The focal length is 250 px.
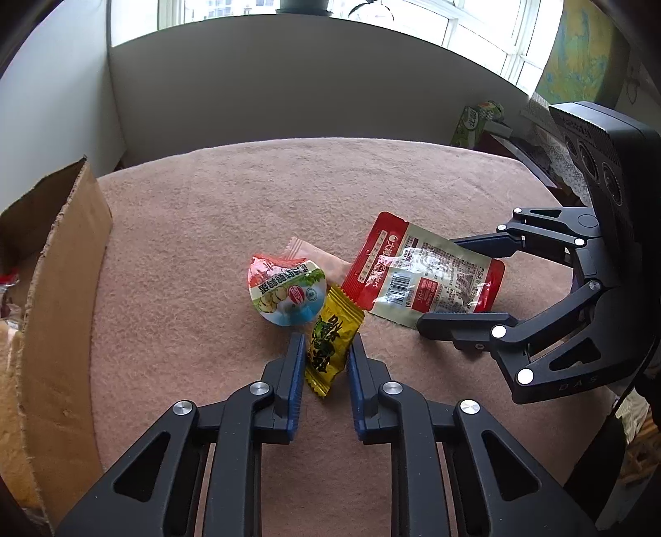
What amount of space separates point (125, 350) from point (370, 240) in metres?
0.17

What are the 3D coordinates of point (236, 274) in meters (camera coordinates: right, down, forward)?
(-0.053, 0.000, 0.145)

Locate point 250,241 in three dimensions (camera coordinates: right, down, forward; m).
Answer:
(-0.049, -0.022, 0.161)

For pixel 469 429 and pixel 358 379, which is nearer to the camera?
pixel 469 429

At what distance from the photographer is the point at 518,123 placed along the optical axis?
0.76 m

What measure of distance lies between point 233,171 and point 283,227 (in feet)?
0.29

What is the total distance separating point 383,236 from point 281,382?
0.388 feet

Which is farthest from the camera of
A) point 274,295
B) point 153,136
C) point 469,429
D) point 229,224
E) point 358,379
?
point 153,136

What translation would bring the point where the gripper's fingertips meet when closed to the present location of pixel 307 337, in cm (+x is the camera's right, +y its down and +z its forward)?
(-0.9, -0.3, -0.3)

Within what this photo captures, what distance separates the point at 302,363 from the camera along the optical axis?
0.10 metres

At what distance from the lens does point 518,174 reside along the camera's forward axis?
0.33 meters

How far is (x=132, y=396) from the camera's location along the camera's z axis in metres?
0.09

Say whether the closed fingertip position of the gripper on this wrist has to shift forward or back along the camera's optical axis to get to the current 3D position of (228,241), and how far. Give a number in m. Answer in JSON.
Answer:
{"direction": "forward", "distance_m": 0.029}

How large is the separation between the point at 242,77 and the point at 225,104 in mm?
85

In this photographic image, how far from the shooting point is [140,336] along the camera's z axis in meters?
0.11

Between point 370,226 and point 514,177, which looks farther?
point 514,177

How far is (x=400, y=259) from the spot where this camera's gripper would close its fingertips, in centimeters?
7.0

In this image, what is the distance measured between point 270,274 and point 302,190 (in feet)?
0.33

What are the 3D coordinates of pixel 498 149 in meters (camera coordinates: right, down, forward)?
(0.576, -0.417, 0.627)

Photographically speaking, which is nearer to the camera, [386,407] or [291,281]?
[386,407]

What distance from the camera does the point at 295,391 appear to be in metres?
0.08

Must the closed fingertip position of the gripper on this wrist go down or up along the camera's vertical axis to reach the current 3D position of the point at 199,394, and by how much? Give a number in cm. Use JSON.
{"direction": "down", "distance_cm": 2.2}

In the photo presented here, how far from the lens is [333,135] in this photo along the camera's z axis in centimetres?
68.2

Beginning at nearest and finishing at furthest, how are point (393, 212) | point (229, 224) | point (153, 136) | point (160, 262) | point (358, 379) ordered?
point (358, 379), point (160, 262), point (229, 224), point (393, 212), point (153, 136)

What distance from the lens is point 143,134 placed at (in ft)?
1.53

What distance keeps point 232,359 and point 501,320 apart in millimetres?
131

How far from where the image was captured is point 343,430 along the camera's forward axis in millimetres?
101
